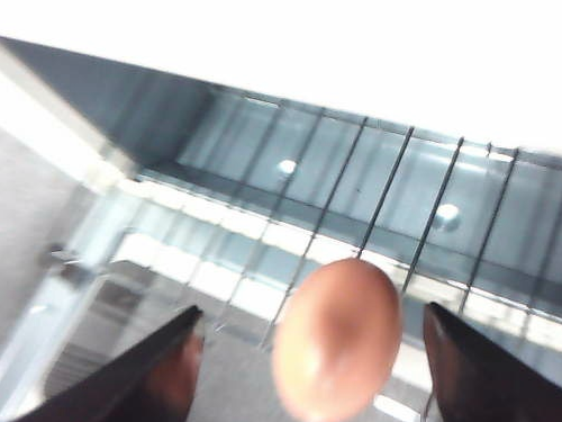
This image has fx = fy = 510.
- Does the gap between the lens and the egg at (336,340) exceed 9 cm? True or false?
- true
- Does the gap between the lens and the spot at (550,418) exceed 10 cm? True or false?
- false
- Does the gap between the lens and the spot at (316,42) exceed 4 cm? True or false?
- true
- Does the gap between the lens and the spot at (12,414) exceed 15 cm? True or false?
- true
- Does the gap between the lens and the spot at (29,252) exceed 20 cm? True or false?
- true
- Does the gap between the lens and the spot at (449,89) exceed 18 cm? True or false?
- false
